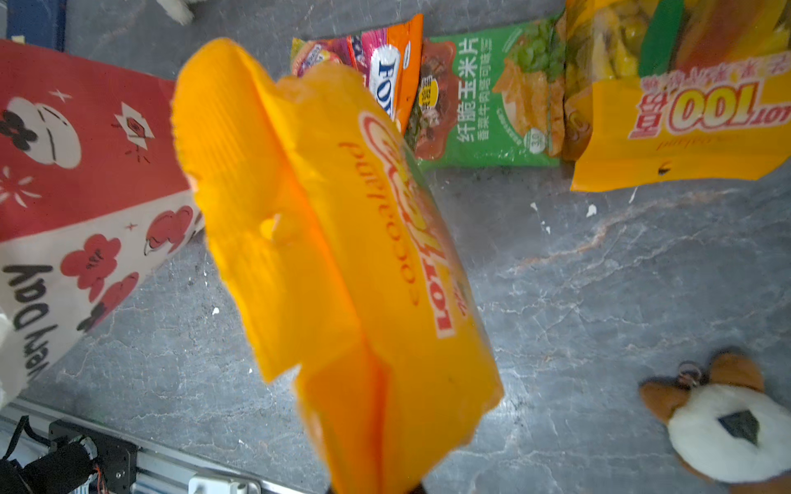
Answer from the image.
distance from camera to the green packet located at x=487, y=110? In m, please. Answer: approximately 0.253 metres
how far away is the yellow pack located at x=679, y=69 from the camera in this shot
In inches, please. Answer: approximately 7.3 inches
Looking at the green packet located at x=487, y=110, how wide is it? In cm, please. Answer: approximately 12.7 centimetres
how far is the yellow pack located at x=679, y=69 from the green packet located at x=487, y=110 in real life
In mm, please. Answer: approximately 123 millimetres
